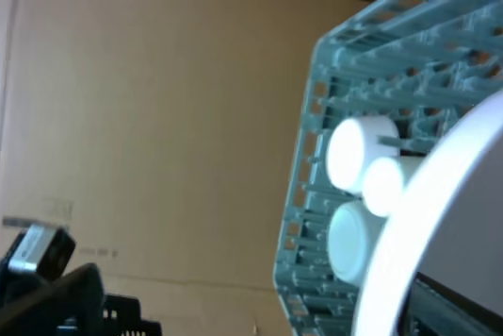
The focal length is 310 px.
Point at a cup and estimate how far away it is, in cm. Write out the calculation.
Location: (391, 170)
Endpoints: (369, 209), (399, 156)
Size in pixels = sqrt((399 - 369)**2 + (209 - 156)**2) = 61 px
Real size ~ 6.0 cm
Depth = focal length * real size / size in pixels = 310 * 6.0 / 61 = 30.5 cm
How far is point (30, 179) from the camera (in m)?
0.604
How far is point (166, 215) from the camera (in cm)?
63.7
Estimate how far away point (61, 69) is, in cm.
57.3
